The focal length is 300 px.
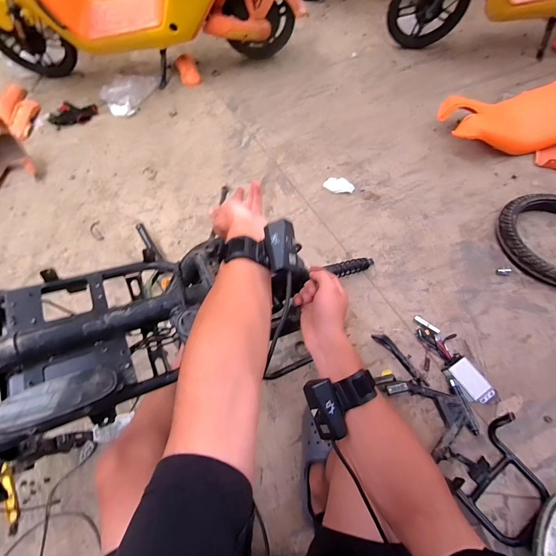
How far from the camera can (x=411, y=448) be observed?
35.9cm

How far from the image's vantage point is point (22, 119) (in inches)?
55.82

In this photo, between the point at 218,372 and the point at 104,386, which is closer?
the point at 218,372

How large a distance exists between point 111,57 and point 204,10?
2.213 feet

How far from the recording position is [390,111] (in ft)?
4.84

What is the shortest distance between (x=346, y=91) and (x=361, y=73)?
19.4 centimetres

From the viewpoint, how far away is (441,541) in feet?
1.03

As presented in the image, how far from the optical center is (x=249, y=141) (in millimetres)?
1332

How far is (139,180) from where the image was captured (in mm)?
1245

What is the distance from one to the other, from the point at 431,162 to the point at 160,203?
110.5 cm

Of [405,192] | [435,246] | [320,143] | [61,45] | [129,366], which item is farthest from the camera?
[61,45]

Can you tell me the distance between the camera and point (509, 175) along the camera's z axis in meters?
1.21

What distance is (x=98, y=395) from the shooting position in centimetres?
36.2

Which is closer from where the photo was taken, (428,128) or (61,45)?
(428,128)

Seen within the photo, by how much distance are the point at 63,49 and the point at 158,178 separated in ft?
3.32

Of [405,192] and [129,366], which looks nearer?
[129,366]

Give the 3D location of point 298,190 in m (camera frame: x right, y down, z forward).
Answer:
(0.082, -0.354, 1.211)

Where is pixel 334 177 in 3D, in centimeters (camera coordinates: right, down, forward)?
(22.9, -41.3, 123.6)

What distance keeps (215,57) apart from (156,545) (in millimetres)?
2002

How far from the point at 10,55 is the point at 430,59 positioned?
2.21 m

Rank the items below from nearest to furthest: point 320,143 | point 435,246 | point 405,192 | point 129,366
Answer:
point 129,366
point 435,246
point 405,192
point 320,143

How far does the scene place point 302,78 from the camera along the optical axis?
1.58 m

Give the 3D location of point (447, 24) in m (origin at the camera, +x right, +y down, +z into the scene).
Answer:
(0.872, -1.303, 1.554)
